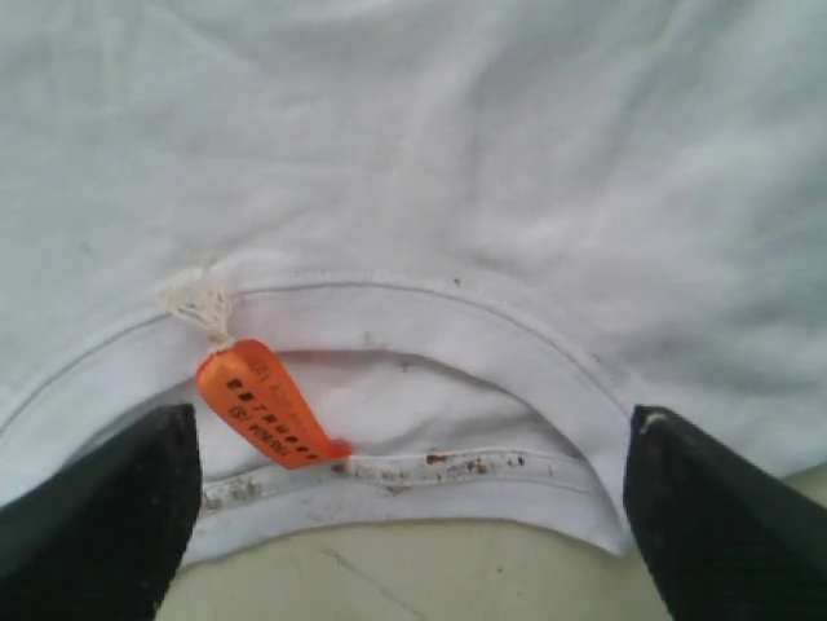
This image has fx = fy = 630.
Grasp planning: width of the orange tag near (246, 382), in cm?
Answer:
Around 1.7 centimeters across.
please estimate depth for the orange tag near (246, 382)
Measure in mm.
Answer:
150 millimeters or so.
